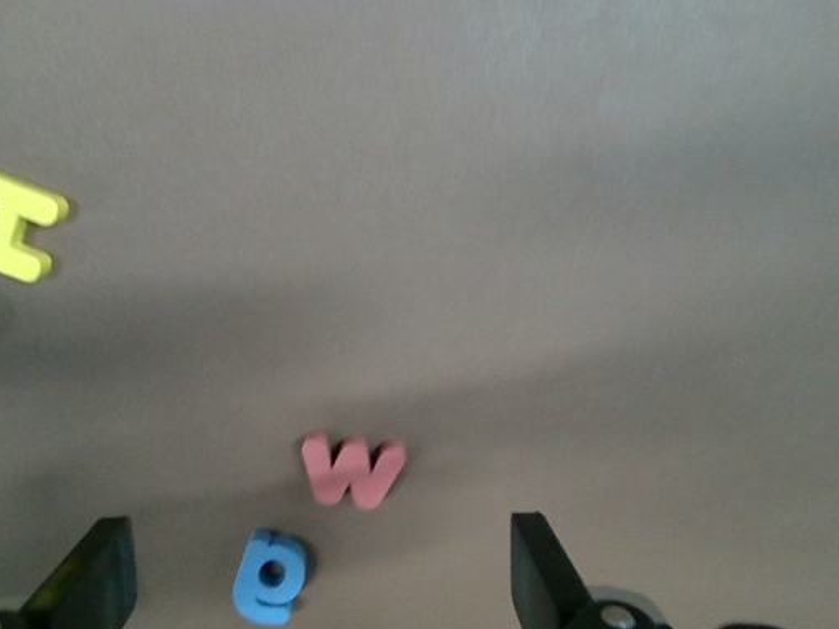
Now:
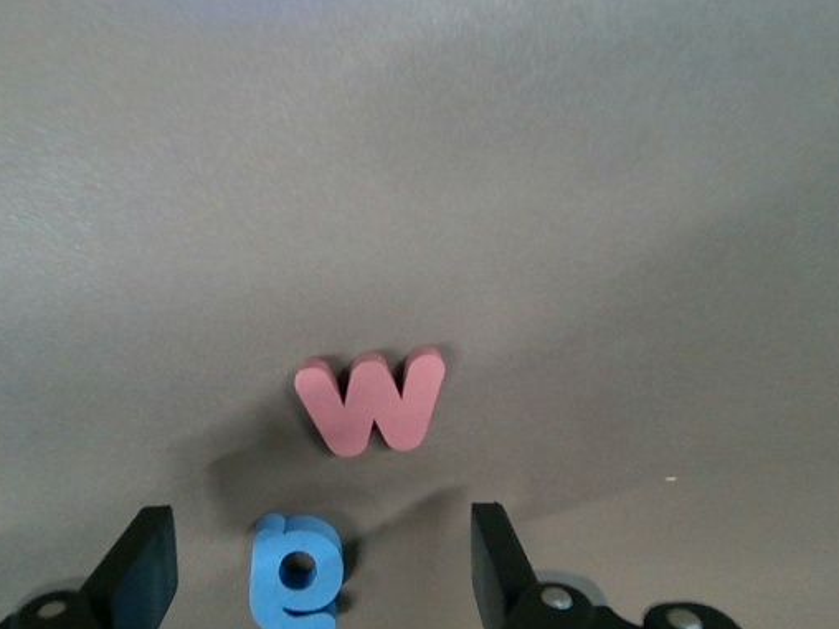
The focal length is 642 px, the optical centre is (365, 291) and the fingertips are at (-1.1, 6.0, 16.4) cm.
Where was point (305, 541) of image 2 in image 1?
[282, 554]
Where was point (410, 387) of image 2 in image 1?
[379, 466]
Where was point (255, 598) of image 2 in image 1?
[237, 586]
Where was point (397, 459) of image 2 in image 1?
[359, 514]
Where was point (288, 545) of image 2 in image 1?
[270, 554]
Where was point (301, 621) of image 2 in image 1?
[265, 610]
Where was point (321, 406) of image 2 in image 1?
[315, 465]
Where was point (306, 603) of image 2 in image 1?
[272, 598]
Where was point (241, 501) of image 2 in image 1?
[244, 517]
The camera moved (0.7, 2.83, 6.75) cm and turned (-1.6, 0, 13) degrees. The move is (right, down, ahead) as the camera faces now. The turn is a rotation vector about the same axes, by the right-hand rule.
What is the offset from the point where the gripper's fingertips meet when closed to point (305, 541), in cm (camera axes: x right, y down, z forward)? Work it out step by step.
In image 1: (282, 554)
Lens distortion: small
Corrected for the turn = (282, 554) rotated by (1.6, 0, -13) degrees = (342, 545)
Disparity in x = 342 - 305 = 37 px
Pixels from centre = 342 - 365 = -23 px
Depth = (focal length × move right - pixels from centre × move ahead) / disparity = (642 × 0.7 - (-23) × 6.75) / 37 = (449.4 - (-155.25)) / 37 = 604.65 / 37 = 16.3 cm
Right of the camera = (x - centre x) × depth / focal length = (305 - 365) × 16.3 / 642 = -1.5 cm
Down from the camera = (y - centre y) × depth / focal length = (541 - 291) × 16.3 / 642 = 6.3 cm
Offset = (right, down, depth) - fingertips = (-1.5, 6.3, 16.3) - (-1.1, 6.0, 16.4) = (-0.4, 0.3, -0.1) cm
Is that point where the fingertips would close? yes
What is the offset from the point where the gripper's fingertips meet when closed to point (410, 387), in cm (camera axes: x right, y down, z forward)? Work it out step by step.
In image 1: (379, 466)
Lens distortion: small
Corrected for the turn = (379, 466) rotated by (1.6, 0, -13) degrees = (416, 439)
Disparity in y = 439 - 387 = 52 px
Pixels from centre = 439 - 291 = 148 px
Depth = (focal length × move down - pixels from centre × move ahead) / disparity = (642 × 2.83 - 148 × 6.75) / 52 = (1816.86 - 999) / 52 = 817.86 / 52 = 15.7 cm
Right of the camera = (x - centre x) × depth / focal length = (410 - 365) × 15.7 / 642 = 1.1 cm
Down from the camera = (y - centre y) × depth / focal length = (387 - 291) × 15.7 / 642 = 2.3 cm
Offset = (right, down, depth) - fingertips = (1.1, 2.3, 15.7) - (-1.1, 6.0, 16.4) = (2.2, -3.7, -0.7) cm
Is that point where the fingertips would close? no
